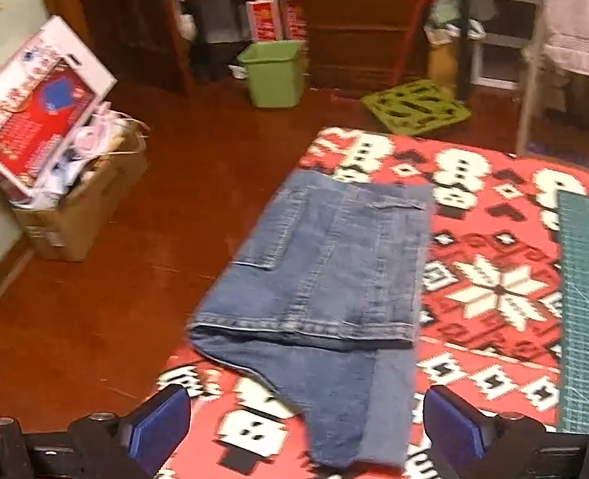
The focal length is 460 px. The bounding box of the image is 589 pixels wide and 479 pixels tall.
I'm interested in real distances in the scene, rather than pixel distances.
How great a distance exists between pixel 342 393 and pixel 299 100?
169.6 cm

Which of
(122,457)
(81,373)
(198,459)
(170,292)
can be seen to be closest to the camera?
(122,457)

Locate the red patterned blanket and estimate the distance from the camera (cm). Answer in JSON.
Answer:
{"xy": [495, 287], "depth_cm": 41.8}

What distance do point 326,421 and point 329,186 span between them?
270 millimetres

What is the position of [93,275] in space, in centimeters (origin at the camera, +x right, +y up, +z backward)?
(-60.6, -9.8, -129.9)

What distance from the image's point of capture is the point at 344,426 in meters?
0.31

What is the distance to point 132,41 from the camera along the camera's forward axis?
88.82 inches

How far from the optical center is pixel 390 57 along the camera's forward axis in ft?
5.68

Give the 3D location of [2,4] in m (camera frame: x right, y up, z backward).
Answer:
(-0.955, 0.797, -1.147)

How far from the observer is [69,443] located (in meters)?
0.08

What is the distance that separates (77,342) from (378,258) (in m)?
0.99

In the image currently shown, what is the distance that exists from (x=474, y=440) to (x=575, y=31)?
1.29 m

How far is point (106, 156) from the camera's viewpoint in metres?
1.39

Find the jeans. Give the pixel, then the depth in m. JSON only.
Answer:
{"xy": [328, 300], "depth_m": 0.390}

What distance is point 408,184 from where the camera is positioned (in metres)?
0.51

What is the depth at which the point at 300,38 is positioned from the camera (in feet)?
6.36

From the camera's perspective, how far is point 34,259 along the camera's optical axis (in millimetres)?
1411

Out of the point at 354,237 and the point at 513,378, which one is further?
the point at 354,237

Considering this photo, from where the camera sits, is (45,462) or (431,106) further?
(431,106)
